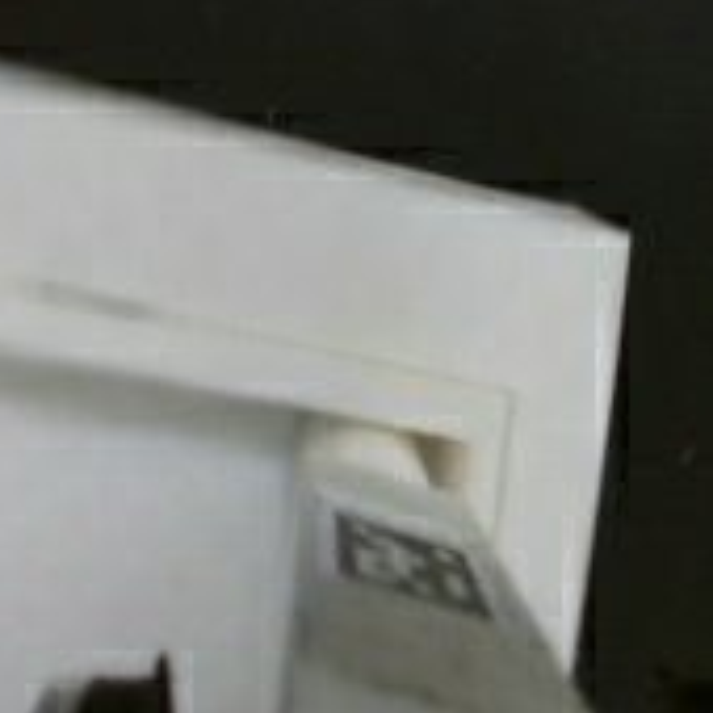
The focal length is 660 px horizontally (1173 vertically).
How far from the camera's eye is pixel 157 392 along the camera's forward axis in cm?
15.1

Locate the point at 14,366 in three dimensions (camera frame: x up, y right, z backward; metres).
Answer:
(-0.001, -0.075, -0.148)

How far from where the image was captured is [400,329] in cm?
12.8

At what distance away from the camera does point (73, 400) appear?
150mm

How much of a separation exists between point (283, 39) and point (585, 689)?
0.121 m

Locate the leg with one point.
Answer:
[425,618]

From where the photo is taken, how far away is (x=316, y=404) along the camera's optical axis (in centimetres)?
12.9

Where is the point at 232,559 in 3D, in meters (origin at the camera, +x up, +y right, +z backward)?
(-0.027, -0.030, -0.159)

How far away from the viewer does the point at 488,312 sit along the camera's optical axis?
0.130 meters

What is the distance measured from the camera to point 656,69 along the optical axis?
156mm

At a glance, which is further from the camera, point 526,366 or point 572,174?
point 572,174

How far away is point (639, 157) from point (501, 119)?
3.5 centimetres

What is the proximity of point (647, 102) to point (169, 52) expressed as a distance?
110 mm

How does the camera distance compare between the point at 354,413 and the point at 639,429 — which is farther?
the point at 639,429

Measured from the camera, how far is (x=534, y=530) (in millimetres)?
137

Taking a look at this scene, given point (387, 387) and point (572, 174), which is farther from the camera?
point (572, 174)

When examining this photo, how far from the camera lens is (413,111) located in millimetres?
151

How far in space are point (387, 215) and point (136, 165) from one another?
0.150ft
